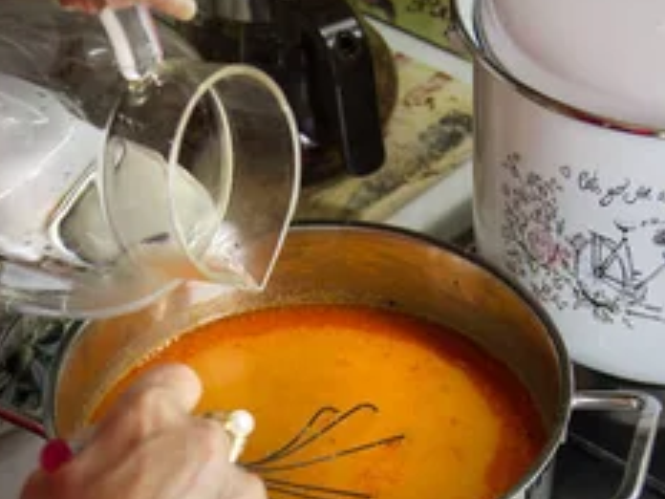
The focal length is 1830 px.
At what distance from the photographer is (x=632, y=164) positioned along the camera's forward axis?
0.78 metres

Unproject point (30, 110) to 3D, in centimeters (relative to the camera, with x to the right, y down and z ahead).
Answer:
(-14, -6, 84)

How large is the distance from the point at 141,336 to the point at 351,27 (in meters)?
0.22

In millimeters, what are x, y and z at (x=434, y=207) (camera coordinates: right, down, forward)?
(60, -24, 1070)

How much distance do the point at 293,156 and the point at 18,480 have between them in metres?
0.24

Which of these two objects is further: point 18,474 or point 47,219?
point 18,474

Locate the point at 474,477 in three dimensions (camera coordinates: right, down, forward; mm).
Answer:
(64, 102, 814)

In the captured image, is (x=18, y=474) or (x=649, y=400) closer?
(x=649, y=400)

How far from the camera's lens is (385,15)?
122cm

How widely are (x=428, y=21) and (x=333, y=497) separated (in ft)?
1.56

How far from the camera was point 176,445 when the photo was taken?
0.68m

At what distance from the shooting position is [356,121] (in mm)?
1020

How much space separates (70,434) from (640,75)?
0.29 m

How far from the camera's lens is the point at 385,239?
88cm

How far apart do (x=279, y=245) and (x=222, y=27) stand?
0.22 m

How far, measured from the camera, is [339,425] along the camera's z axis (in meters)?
0.84

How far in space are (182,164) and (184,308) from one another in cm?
14

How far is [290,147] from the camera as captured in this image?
82 cm

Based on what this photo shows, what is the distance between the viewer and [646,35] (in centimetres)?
76

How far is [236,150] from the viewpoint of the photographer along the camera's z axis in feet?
2.68
